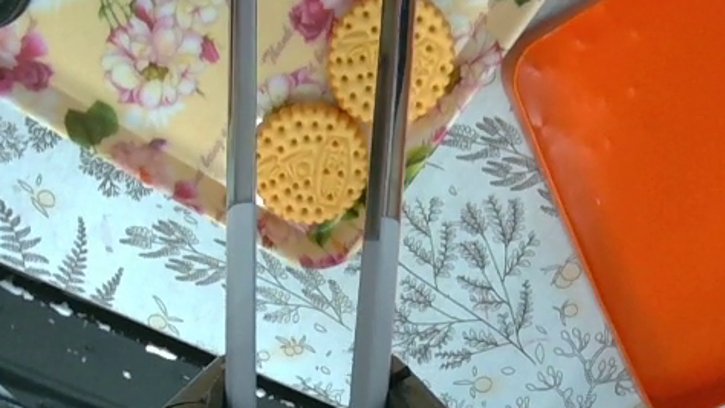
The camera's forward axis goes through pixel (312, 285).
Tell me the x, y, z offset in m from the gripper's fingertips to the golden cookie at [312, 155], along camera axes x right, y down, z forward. (0.001, -0.069, 0.110)
